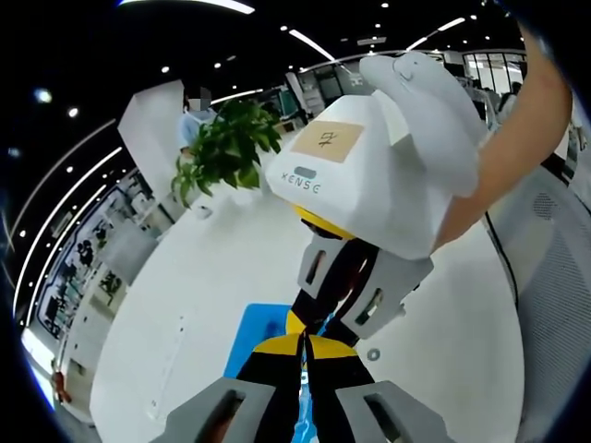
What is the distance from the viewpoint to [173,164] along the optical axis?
222.0 centimetres

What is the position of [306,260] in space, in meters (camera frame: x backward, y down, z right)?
(-0.143, 0.016, 0.000)

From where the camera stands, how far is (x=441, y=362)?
0.495ft

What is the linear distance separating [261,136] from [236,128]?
2.99 inches

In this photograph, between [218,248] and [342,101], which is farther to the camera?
[218,248]

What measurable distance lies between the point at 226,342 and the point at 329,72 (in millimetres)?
5543

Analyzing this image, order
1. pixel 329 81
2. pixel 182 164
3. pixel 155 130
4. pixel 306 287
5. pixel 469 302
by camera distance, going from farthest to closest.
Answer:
pixel 329 81 → pixel 155 130 → pixel 182 164 → pixel 469 302 → pixel 306 287

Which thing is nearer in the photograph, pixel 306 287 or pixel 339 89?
pixel 306 287

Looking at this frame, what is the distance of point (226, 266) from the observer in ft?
1.403

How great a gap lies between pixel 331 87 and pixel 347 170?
5.456 m

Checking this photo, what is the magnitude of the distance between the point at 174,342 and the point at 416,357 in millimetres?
439

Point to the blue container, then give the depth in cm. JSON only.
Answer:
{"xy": [259, 333], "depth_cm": 25.3}

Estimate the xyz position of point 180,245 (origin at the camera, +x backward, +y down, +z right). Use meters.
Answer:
(-0.638, 0.024, -0.482)

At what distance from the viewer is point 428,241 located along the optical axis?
0.205ft

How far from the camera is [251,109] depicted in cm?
46.1

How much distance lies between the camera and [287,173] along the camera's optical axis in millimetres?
63

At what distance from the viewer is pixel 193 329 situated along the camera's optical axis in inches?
12.51

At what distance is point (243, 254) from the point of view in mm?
436
